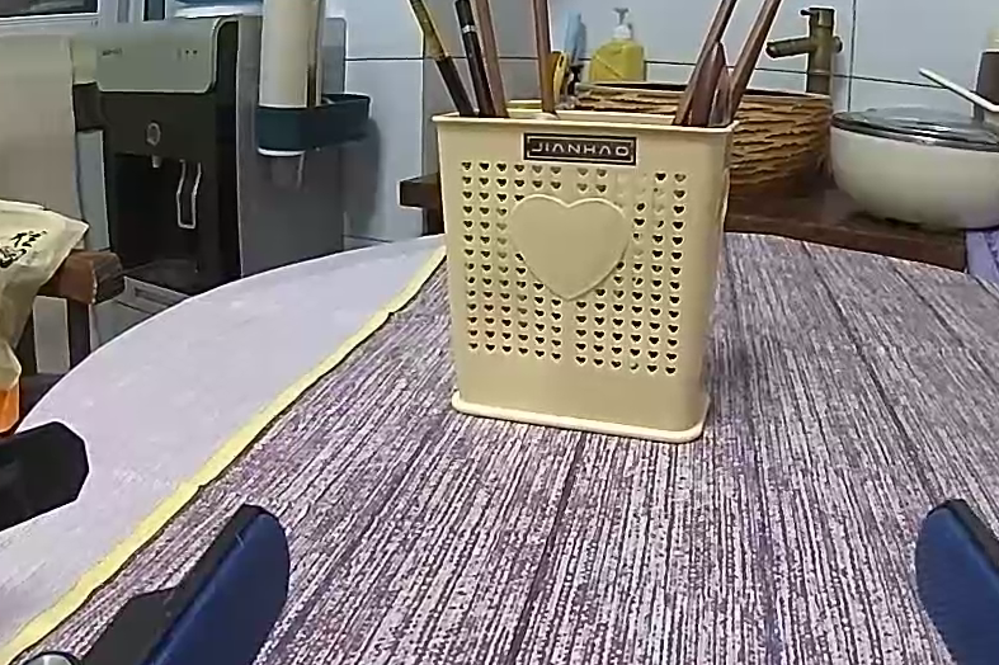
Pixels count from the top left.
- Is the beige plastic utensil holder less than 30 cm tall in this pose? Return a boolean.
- True
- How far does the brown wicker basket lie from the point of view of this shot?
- Approximately 100.1 cm
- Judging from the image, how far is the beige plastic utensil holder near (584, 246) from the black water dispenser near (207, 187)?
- Approximately 85.6 cm
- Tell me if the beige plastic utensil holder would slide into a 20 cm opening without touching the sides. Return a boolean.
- True
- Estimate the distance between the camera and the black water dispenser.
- Approximately 100.7 cm
